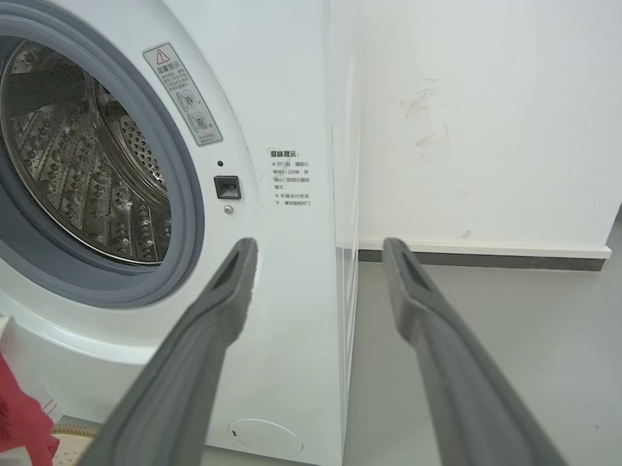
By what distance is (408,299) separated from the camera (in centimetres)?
8.6

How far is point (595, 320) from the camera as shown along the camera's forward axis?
28.56 inches

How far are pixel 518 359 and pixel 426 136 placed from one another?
547mm

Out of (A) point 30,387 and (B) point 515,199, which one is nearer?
(A) point 30,387

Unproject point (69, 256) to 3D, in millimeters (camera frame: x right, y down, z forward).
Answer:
(-347, 34, 453)

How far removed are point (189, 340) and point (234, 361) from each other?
349 millimetres

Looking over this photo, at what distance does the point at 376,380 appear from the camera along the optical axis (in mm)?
644

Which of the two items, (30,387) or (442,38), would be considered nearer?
(30,387)

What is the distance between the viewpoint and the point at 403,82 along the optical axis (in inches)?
29.19

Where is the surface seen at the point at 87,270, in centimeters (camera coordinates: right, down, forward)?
(-31.5, 5.2, 44.7)

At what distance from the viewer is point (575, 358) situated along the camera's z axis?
0.646m

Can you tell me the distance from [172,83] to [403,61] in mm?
630

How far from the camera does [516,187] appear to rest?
2.613 ft

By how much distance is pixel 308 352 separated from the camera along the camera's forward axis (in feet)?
1.174

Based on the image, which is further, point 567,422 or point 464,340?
point 567,422

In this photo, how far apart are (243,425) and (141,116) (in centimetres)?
43.4

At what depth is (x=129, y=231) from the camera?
667 mm
